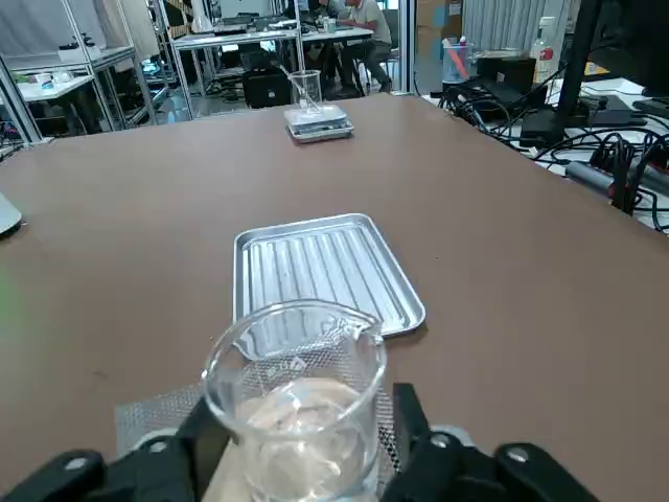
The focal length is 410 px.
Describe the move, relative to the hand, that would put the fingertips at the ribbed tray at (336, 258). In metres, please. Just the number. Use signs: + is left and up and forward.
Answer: [-0.007, +0.004, +0.369]
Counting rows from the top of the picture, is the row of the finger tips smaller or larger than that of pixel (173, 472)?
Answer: smaller
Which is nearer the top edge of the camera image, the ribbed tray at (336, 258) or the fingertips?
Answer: the ribbed tray at (336, 258)
